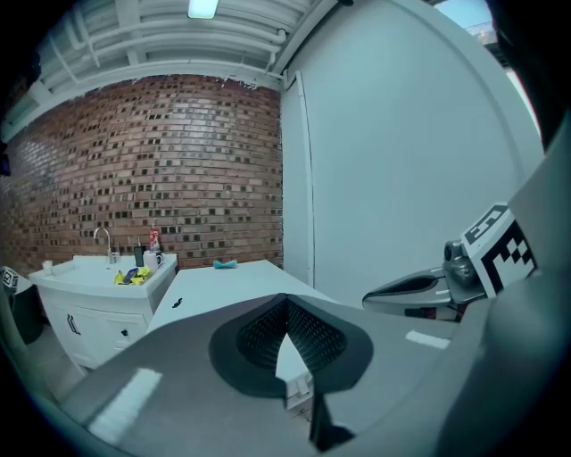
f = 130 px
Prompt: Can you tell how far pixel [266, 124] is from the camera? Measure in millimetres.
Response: 1051

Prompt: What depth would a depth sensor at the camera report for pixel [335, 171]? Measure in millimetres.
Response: 635

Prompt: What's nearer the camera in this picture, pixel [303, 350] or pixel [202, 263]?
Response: pixel [303, 350]

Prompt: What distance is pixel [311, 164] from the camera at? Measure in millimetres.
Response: 785

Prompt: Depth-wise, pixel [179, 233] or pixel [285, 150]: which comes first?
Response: pixel [179, 233]

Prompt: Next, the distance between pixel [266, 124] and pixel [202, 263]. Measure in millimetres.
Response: 1293

